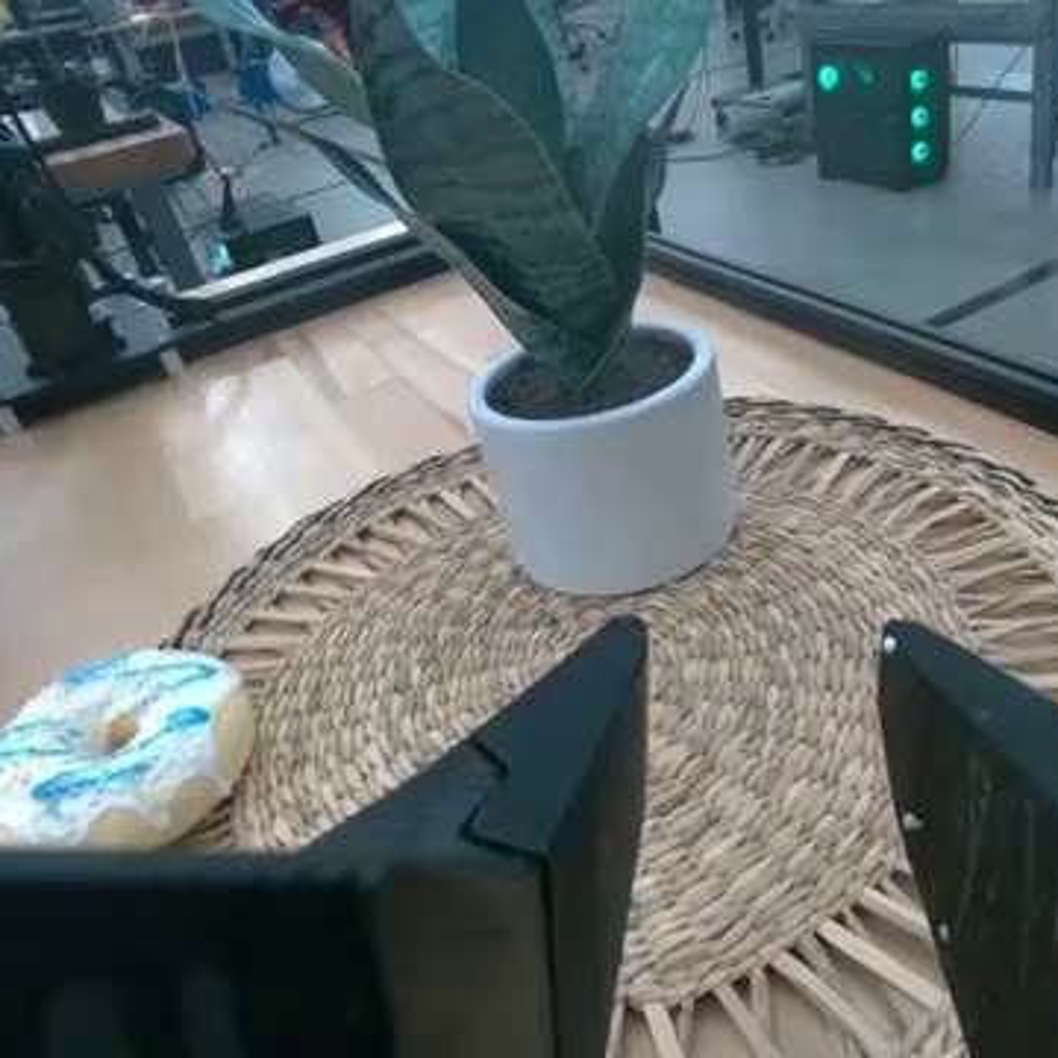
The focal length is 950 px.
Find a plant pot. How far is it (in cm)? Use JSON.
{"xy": [603, 456], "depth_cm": 33.4}
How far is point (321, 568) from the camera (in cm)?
42.1
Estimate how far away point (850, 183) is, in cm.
310.3
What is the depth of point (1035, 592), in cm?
33.0
